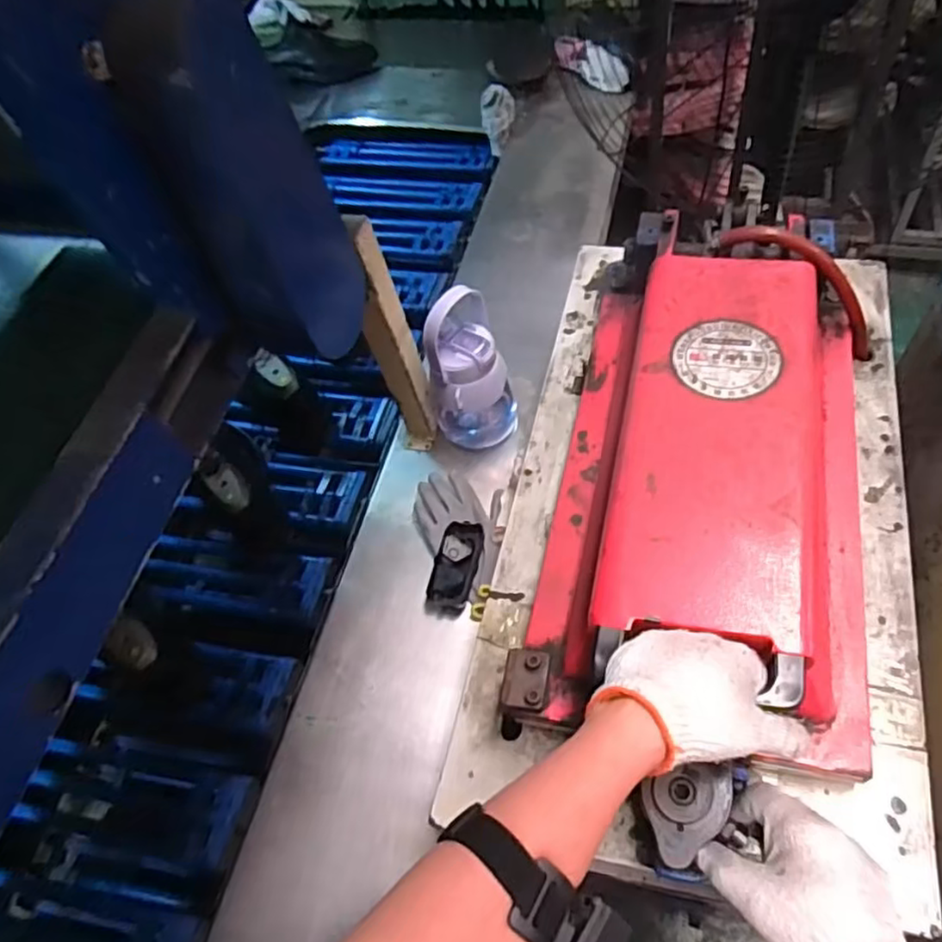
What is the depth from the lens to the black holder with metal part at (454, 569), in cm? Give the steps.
Opposite edges: (468, 521), (442, 615)
Real size across the line of sight ~ 12.1 cm
Size in pixels = sqrt((468 - 442)**2 + (615 - 521)**2) = 98 px
Focal length ~ 660 px
Depth = focal length * real size / size in pixels = 660 * 12.1 / 98 = 81.5 cm
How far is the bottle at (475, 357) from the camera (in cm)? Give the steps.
Opposite edges: (446, 290), (487, 448)
Real size across the line of sight ~ 21.3 cm
Size in pixels = sqrt((487 - 446)**2 + (448 - 290)**2) = 163 px
Depth = focal length * real size / size in pixels = 660 * 21.3 / 163 = 86.2 cm
